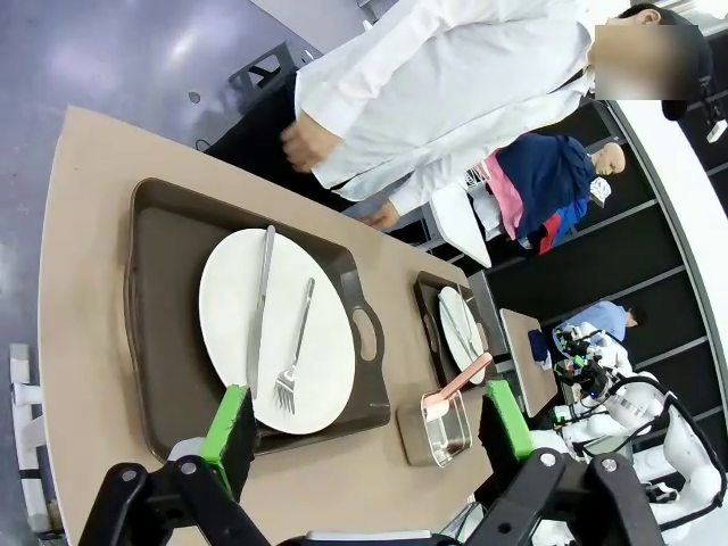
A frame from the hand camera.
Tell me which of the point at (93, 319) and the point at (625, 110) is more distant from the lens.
the point at (625, 110)
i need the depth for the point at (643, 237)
3.77 m
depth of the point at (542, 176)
1.88 m
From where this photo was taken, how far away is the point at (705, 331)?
3.25 m
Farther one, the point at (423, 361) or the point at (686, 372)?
the point at (686, 372)
